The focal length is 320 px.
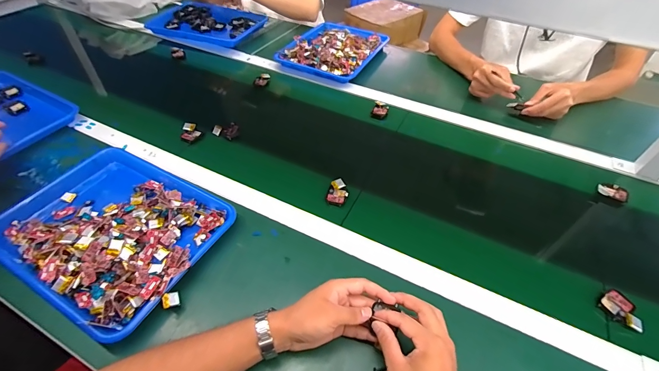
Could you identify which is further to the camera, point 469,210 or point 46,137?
point 469,210

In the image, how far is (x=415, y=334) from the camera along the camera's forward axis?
0.36 metres

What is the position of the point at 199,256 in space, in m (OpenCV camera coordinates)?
(-0.194, 0.106, 0.482)

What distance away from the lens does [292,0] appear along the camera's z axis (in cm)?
104.4

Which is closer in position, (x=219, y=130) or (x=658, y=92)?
(x=219, y=130)

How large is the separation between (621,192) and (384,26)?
1.96m

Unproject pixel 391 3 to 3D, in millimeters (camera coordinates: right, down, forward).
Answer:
(443, -1311, 2318)

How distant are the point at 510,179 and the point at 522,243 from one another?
20.5 centimetres

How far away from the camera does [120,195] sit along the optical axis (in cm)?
64.1

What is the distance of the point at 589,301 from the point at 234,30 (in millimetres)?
1071

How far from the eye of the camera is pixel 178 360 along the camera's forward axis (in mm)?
351

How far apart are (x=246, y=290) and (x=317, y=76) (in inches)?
23.70

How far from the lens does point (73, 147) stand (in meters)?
0.69

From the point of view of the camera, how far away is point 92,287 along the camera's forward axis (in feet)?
1.46

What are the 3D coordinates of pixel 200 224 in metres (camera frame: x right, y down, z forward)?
(-0.213, 0.065, 0.532)

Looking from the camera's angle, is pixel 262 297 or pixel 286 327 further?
pixel 262 297

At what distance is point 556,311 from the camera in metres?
0.50

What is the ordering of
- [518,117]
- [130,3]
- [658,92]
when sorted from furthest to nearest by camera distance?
[658,92] → [130,3] → [518,117]

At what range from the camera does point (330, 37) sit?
98.3cm

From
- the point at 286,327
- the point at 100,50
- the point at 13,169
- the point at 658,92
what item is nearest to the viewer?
the point at 286,327

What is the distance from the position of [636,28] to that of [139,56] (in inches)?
54.87

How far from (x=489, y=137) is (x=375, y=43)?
17.49 inches

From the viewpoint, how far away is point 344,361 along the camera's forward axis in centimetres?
41.4
